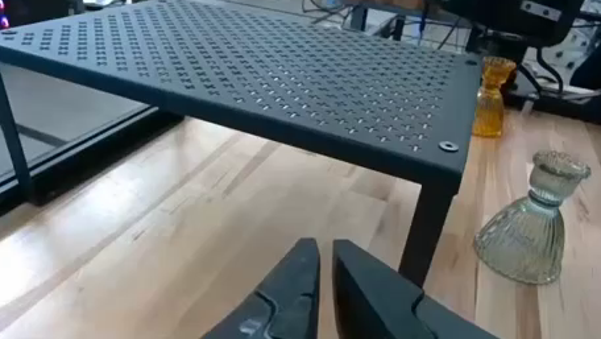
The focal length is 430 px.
If you measured straight from the spot at pixel (436, 191) to the spot at pixel (552, 301) with a ruler, what would you get? Report lengths in centimeters. About 19.3 centimeters, straight-line.
Tell me if the spot at pixel (552, 301) is farther away than the spot at pixel (436, 191). Yes
How far is the spot at pixel (429, 311) from me, looking through this camera? Report lengths in centimeters. Maybe 6.7 centimeters.
Determine whether the spot at pixel (140, 173) is located at a distance greater than 100 centimeters from the camera. No
How far does the spot at pixel (429, 311) sit from the spot at pixel (538, 226)? Report lengths in centimeters. 30.8 centimeters
Between the spot at pixel (434, 220) and the spot at pixel (538, 226), which is further from where the shot was taken? The more distant is the spot at pixel (538, 226).
The spot at pixel (509, 112): less than 40 centimeters from camera? No
Kindly provide the distance between the spot at pixel (509, 112) and the spot at pixel (140, 173). Report lengths in centimeters. I'd say 53.2 centimeters.
